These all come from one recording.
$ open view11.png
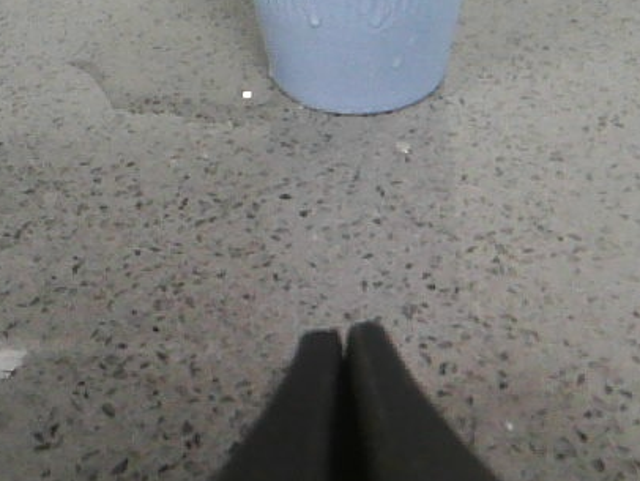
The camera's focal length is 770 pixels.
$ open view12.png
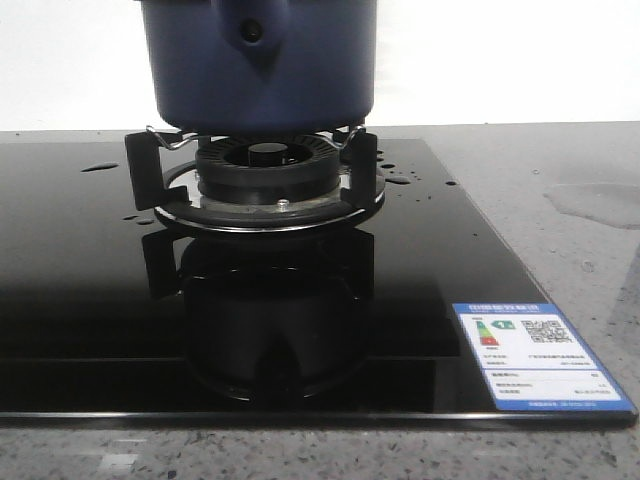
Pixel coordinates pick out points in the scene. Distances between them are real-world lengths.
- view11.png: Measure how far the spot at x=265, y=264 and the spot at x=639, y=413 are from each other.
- 3 in
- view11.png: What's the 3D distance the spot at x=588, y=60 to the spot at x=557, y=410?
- 6 in
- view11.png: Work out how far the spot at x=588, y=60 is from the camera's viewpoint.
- 10 in
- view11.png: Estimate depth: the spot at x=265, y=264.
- 7 in
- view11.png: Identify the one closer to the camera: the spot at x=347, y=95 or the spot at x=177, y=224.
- The spot at x=177, y=224
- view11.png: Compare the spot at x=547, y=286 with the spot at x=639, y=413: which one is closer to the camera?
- The spot at x=639, y=413
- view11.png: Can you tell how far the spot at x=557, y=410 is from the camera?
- 6 in
